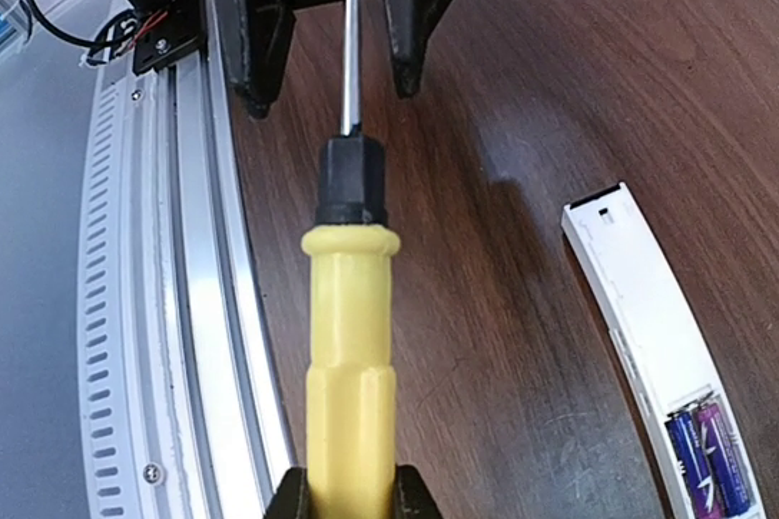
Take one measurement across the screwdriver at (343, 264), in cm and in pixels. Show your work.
Real size ≈ 1.4 cm
Edges: (311, 264), (390, 264)
Size in the image = 390 − 311 = 79 px
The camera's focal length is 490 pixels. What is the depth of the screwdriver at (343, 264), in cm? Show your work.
Depth = focal length × real size / size in the image = 490 × 1.4 / 79 = 8.7 cm
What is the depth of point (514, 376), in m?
0.182
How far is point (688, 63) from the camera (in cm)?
21.2
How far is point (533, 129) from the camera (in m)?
0.228
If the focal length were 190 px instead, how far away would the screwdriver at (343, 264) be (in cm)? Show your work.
Depth = focal length × real size / size in the image = 190 × 1.4 / 79 = 3.4 cm
